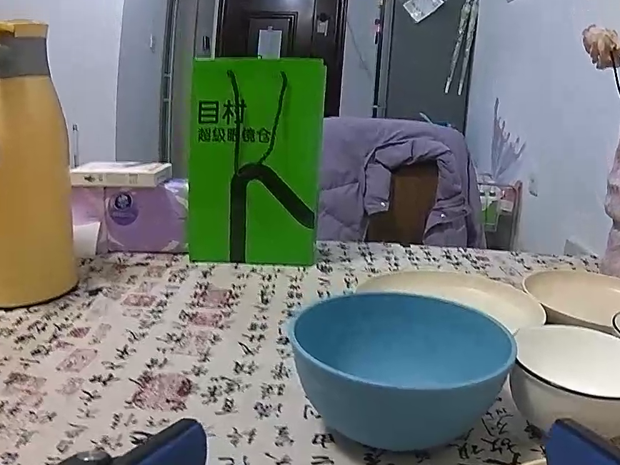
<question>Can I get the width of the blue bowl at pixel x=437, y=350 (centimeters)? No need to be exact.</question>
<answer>13 cm.</answer>
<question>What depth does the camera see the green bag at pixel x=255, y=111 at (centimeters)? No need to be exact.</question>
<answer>65 cm.</answer>
